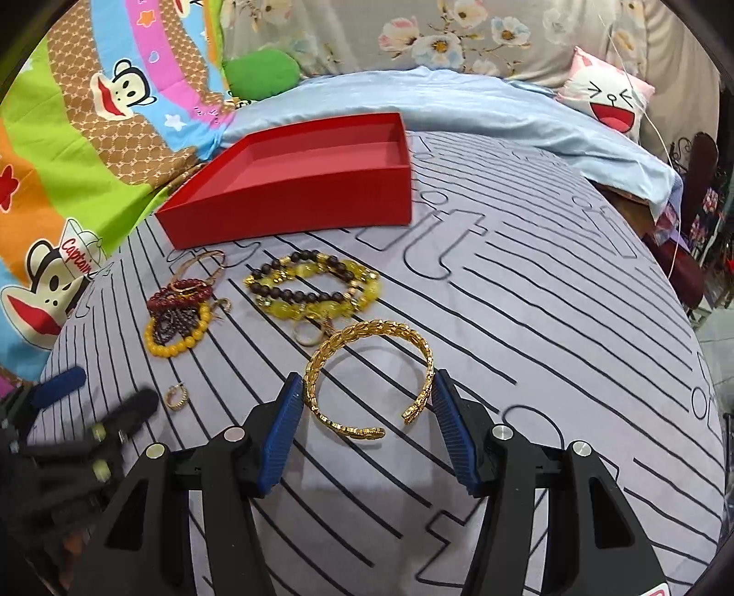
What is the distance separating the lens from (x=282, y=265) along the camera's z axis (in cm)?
19.4

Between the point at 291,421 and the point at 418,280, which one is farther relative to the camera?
the point at 418,280

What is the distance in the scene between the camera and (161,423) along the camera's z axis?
12.9 centimetres

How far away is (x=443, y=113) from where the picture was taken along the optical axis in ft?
1.410

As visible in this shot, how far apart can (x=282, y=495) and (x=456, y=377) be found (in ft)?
0.333

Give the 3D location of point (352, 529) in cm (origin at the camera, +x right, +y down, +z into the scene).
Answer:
(-0.7, 9.3, 9.3)

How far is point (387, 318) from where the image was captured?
0.536 feet

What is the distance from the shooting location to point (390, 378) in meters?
0.140

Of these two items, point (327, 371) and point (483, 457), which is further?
point (327, 371)

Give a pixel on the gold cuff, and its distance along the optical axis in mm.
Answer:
(369,374), 142 mm

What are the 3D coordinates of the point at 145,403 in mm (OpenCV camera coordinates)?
(-112, 48, 104)

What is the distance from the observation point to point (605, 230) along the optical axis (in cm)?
19.8

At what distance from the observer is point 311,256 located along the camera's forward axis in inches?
7.51

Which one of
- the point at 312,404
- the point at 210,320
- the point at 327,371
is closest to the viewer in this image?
the point at 312,404

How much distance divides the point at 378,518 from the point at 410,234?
18.8 cm

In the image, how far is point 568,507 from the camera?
4.5 cm

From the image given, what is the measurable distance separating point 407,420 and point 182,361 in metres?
0.147

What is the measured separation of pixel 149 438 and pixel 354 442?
12.9 cm
